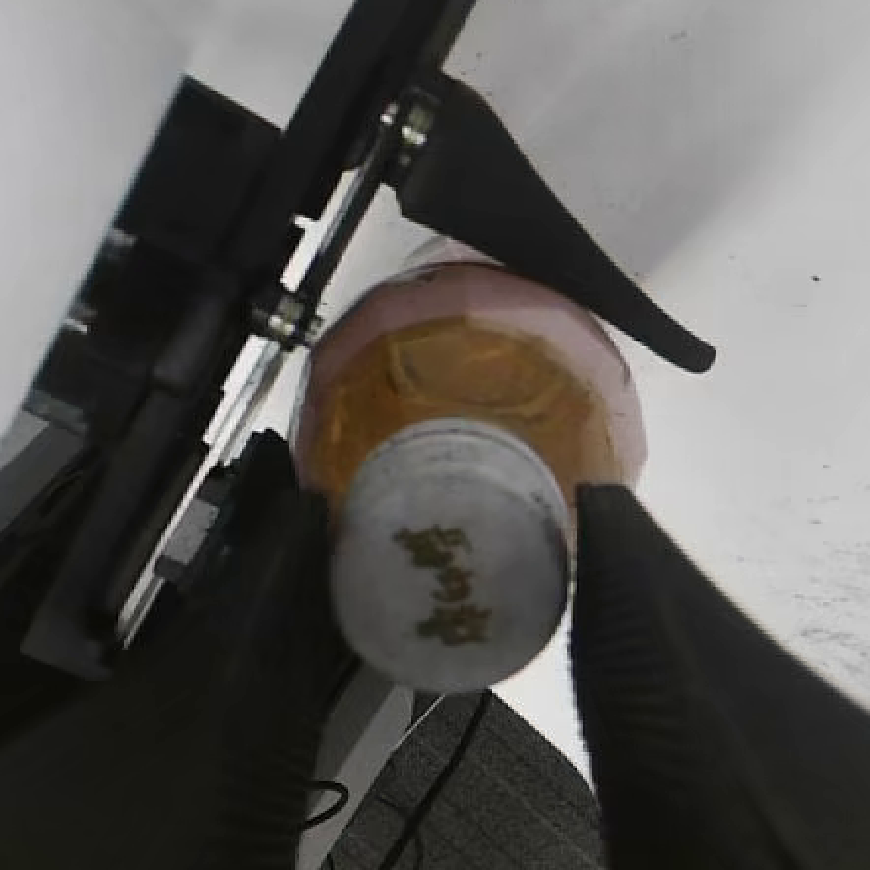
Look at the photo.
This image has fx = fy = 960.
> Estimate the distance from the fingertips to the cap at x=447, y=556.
1.1 cm
